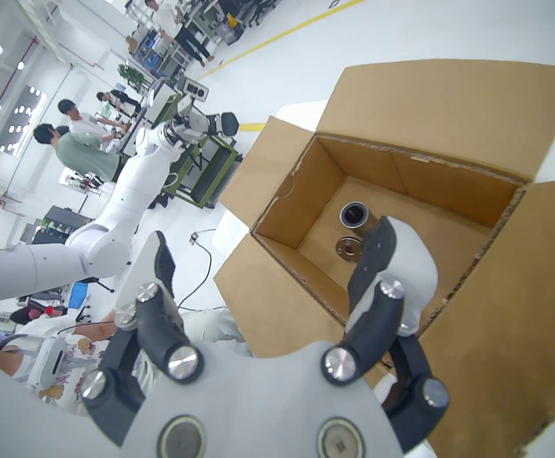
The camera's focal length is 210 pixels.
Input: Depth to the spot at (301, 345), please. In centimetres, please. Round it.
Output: Maybe 26 cm.
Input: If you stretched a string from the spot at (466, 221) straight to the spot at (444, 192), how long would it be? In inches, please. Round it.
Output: Around 3 in.
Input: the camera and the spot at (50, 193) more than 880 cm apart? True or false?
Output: False.
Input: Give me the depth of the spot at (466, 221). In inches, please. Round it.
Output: It's about 12 in away.
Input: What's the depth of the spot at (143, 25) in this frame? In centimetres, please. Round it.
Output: 430 cm, roughly.
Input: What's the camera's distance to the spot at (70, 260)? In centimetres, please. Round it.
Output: Close to 39 cm.
